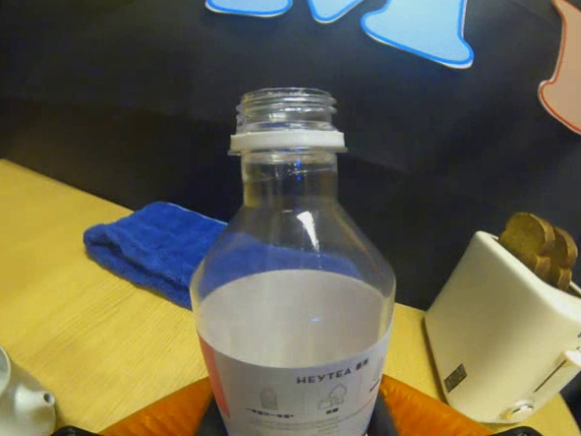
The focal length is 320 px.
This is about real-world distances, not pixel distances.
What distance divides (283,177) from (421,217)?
1.200 ft

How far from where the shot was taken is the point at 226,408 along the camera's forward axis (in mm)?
84

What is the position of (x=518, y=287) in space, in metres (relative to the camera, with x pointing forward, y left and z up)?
(0.210, -0.195, -0.063)

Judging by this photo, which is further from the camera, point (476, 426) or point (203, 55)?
point (203, 55)

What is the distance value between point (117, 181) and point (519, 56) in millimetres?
685

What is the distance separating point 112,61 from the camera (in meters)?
0.406

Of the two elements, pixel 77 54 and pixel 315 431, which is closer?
pixel 315 431

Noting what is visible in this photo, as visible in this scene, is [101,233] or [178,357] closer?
[178,357]

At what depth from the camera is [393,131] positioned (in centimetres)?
37.5

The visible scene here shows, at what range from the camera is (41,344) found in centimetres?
18.2

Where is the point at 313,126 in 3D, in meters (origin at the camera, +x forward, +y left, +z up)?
(0.082, -0.006, 0.028)

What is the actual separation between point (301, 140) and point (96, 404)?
0.236 meters

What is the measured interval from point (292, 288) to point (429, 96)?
388mm

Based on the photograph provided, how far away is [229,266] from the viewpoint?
8.1 centimetres

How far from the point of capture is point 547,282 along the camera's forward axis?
221 millimetres

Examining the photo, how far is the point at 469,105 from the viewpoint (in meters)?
0.348

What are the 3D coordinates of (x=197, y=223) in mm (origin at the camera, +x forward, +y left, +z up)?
(436, 134, -8)

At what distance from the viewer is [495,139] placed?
35.4 centimetres

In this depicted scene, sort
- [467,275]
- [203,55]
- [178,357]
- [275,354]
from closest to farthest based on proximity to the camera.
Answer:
[275,354] → [178,357] → [467,275] → [203,55]

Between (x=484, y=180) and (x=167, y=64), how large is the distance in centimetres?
49.2

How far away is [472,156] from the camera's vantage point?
14.44 inches

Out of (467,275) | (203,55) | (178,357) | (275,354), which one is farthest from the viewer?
(203,55)

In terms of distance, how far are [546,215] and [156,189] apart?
616 mm
